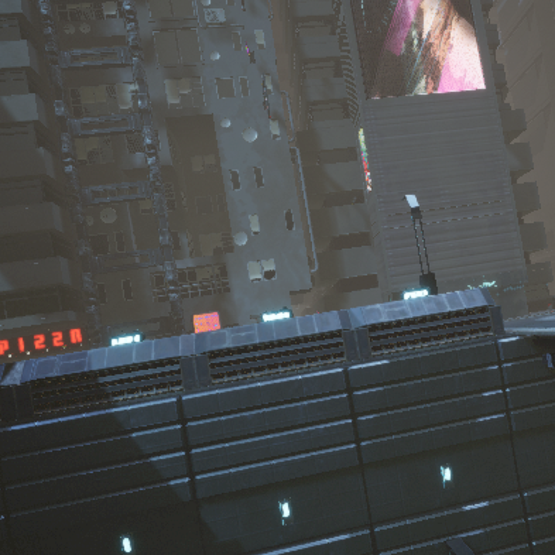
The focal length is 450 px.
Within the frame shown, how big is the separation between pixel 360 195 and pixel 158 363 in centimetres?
2035

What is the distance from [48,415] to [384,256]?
1941 centimetres

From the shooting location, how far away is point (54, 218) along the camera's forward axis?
27062mm

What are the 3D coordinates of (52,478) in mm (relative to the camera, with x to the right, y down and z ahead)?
(-7428, 6826, 15992)

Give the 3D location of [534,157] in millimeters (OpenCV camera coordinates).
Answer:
(33038, -15363, 55171)

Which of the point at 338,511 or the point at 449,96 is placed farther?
the point at 449,96

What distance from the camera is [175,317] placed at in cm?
2793

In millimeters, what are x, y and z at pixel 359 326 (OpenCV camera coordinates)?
(3218, 1950, 17107)

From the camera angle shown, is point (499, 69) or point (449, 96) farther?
point (499, 69)

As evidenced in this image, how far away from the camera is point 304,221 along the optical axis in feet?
134

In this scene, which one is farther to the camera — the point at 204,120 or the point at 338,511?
the point at 204,120

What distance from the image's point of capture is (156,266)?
27999 millimetres

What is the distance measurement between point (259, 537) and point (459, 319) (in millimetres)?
11014

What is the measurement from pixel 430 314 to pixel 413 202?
232 inches

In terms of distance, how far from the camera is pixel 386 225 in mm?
28288

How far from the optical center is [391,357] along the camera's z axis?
16709mm

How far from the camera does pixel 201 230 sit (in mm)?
34476

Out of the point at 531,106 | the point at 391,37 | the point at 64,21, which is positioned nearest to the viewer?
the point at 64,21

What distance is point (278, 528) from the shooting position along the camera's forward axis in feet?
51.7

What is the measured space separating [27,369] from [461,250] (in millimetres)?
23779

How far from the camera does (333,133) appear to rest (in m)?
32.2

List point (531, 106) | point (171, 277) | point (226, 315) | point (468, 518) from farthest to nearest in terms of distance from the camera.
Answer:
point (531, 106) > point (226, 315) > point (171, 277) > point (468, 518)

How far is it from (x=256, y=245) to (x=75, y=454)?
1680 cm
